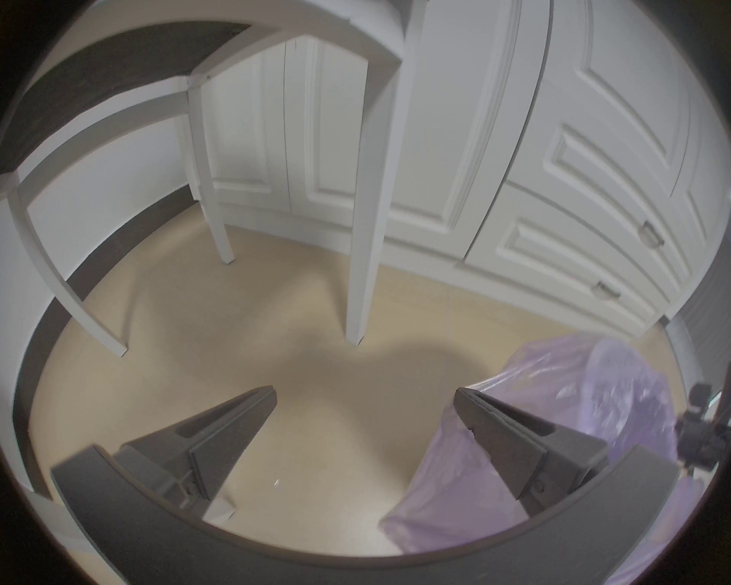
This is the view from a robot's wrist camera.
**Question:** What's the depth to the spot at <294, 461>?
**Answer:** 20 cm

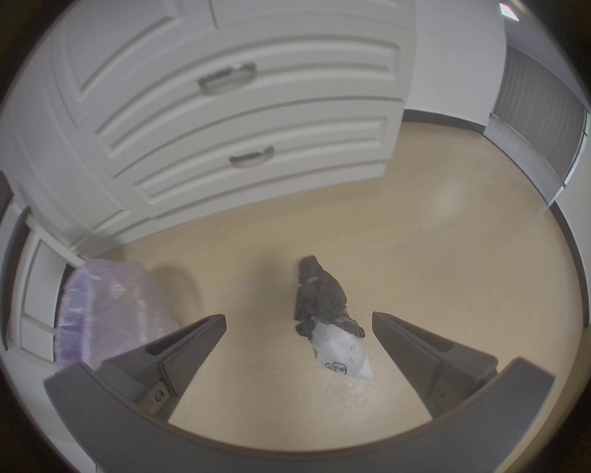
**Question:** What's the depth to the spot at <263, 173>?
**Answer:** 40 cm

